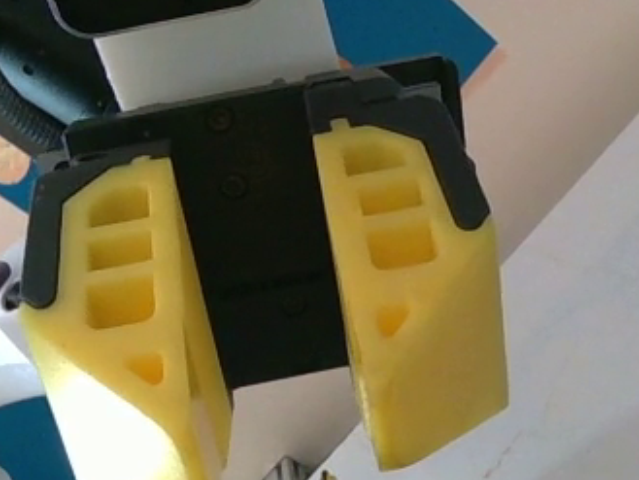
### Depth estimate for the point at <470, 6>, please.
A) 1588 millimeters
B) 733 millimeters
B) 733 millimeters

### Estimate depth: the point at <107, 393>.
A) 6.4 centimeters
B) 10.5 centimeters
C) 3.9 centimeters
B) 10.5 centimeters

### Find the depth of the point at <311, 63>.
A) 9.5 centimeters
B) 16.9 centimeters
B) 16.9 centimeters

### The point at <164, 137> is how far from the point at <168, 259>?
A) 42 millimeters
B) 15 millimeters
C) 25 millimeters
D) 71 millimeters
A) 42 millimeters

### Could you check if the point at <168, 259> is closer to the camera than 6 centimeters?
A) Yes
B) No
B) No

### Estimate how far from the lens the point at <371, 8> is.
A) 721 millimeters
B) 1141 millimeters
A) 721 millimeters

